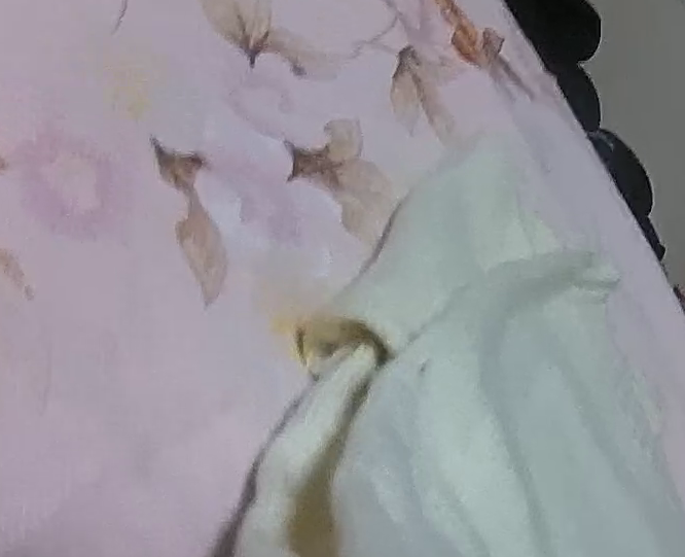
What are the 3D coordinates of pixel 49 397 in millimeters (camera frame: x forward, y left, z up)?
(110, 45, -17)

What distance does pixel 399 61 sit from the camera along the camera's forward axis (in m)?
0.28

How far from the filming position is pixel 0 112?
0.421ft

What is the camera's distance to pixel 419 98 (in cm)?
27.6

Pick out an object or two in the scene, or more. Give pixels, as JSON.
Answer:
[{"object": "white knit garment", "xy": [481, 427]}]

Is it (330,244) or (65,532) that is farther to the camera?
(330,244)

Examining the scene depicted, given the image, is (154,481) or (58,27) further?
(58,27)

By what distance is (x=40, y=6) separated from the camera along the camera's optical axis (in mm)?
149

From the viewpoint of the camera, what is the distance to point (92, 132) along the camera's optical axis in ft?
0.47

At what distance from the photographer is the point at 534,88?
1.303 ft

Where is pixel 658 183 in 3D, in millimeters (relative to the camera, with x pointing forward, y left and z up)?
(1818, -788, 260)

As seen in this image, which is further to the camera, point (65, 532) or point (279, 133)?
point (279, 133)

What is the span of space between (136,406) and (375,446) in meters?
0.05

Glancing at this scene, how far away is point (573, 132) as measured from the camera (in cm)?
41.8

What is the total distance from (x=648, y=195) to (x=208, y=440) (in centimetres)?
122.1

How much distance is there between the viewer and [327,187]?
205 mm

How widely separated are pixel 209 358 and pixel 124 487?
0.03 metres

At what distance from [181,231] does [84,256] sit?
27 millimetres
